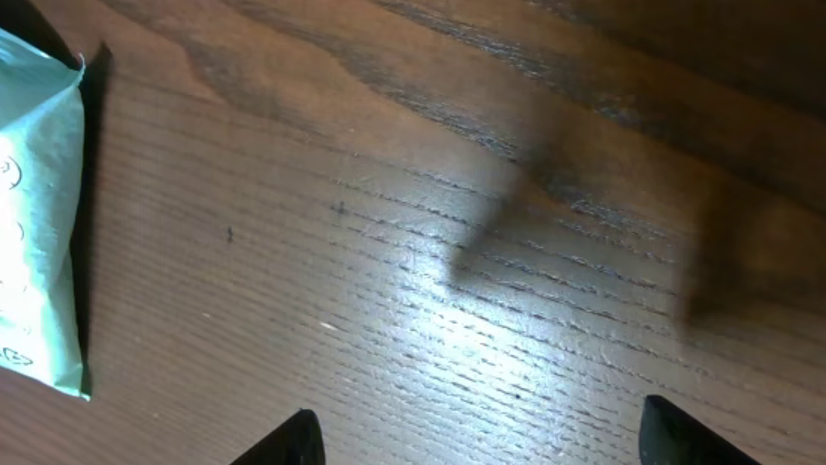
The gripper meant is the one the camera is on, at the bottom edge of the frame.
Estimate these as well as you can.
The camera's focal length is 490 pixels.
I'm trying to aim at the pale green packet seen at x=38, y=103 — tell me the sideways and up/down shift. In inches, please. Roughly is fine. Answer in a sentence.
Aiming the tool tip at the pale green packet seen at x=38, y=103 without moving forward requires 4 in left and 2 in up.
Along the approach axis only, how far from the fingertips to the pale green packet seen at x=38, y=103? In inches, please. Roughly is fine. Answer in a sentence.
Along where the gripper points, the separation between its tips and the pale green packet seen at x=38, y=103 is 2 in.
